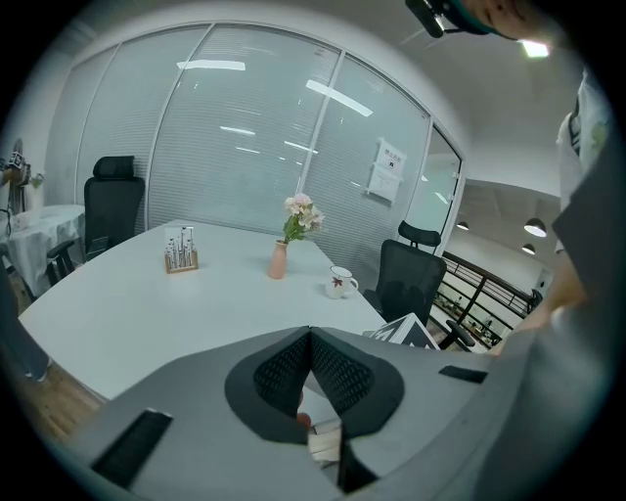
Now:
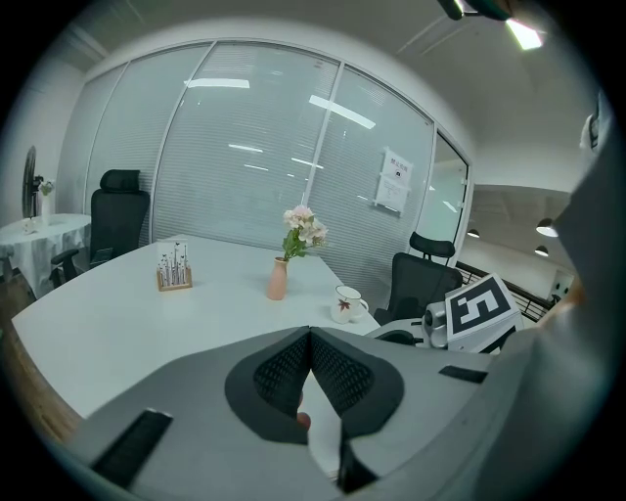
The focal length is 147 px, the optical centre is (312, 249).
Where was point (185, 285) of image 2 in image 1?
[191, 267]
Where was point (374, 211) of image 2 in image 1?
[366, 199]
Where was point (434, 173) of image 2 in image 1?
[427, 165]
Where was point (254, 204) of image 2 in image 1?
[251, 189]
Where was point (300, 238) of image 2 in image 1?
[300, 223]
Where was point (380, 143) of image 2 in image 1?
[375, 132]
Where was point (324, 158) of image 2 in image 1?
[320, 143]
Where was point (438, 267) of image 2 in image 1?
[425, 255]
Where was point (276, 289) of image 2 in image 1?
[276, 269]
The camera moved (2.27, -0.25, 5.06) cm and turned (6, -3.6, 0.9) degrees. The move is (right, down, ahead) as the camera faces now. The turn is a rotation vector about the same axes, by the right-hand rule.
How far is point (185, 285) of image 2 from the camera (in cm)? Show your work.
Same point in image 1: (191, 267)
Lens distortion: too large to triangulate
Depth by eye ≈ 36.3 cm
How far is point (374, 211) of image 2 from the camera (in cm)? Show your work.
Same point in image 1: (366, 199)
Lens distortion: small
Corrected for the turn = (366, 199) rotated by (-6, 3.6, -0.9) degrees = (374, 214)
Parallax in y = 214 − 211 = 3 px, too small to triangulate
Depth by eye ≈ 112.2 cm
